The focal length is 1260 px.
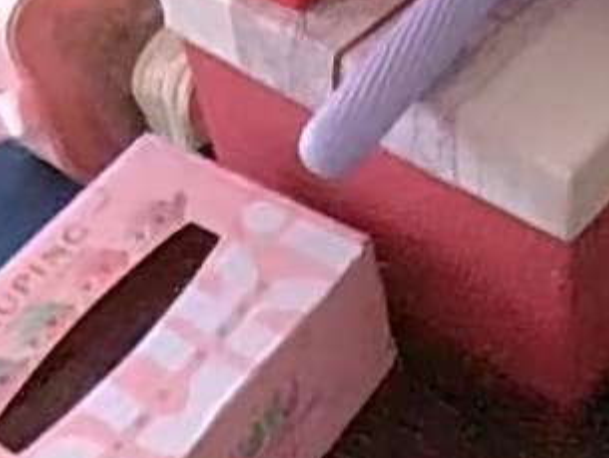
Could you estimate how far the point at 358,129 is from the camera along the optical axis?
44.6cm

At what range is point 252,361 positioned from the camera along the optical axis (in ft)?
1.640

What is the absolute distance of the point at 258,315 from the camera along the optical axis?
1.682 feet

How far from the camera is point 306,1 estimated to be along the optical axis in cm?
50.8

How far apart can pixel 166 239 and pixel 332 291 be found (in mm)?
77

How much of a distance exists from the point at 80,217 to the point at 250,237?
0.078 m

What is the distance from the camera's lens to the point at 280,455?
0.529 m

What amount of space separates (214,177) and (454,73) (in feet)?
0.444

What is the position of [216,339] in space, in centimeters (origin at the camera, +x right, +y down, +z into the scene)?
(-3.5, 4.4, 50.9)

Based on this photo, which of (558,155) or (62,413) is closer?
(558,155)

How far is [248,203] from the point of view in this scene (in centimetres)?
55.0

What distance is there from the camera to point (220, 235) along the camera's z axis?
54.2 cm

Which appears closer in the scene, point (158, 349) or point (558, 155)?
point (558, 155)

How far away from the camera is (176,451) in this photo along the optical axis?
0.477 m

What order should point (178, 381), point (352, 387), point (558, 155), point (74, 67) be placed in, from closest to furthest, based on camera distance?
point (558, 155)
point (178, 381)
point (352, 387)
point (74, 67)

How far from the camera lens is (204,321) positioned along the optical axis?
0.515m

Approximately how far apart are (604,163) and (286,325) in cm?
14.2

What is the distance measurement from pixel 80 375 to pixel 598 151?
218 mm

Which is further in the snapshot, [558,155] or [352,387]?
[352,387]

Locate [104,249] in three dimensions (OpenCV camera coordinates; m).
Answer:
(-0.084, 0.008, 0.546)

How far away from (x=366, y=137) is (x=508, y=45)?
0.075m

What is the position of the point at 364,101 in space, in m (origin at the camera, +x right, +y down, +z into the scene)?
(0.021, -0.045, 0.445)

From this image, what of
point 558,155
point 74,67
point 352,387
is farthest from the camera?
point 74,67
